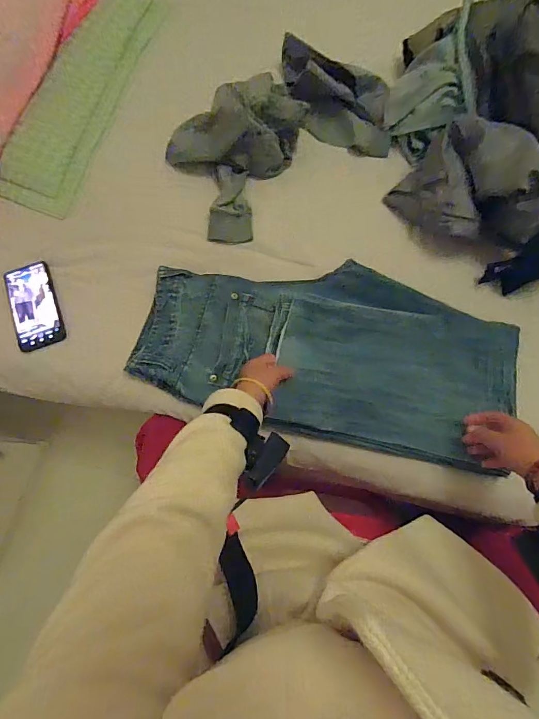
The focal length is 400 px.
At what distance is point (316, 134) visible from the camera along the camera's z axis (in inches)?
30.44

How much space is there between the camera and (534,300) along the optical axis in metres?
0.664

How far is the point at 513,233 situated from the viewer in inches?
24.50

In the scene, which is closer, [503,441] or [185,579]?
[185,579]

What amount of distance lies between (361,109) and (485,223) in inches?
12.47

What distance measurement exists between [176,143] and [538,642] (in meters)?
0.919

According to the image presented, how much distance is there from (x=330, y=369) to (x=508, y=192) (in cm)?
37.6

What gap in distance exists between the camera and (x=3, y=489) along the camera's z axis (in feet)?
3.338

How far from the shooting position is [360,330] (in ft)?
2.095

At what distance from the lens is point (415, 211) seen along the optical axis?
68.7 cm

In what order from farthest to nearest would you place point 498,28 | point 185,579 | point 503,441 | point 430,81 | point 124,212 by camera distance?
point 124,212
point 430,81
point 498,28
point 503,441
point 185,579

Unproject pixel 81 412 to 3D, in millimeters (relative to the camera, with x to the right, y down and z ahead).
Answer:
(-557, 157, 1181)

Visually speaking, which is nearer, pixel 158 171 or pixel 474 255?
pixel 474 255

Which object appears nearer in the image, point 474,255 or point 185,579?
point 185,579

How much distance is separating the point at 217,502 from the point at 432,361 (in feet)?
1.389

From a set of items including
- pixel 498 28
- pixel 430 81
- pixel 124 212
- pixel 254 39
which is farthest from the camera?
pixel 254 39

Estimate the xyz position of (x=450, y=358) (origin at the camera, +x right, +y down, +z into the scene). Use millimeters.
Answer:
(286, -1, 628)

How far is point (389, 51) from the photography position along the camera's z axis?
40.20 inches

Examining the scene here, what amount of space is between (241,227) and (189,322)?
0.674ft

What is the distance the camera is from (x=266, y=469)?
0.487 m

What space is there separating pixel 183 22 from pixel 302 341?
2.567 feet

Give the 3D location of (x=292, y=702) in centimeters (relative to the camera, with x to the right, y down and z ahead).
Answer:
(1.1, 15.5, 18.0)

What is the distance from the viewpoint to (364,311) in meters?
0.641
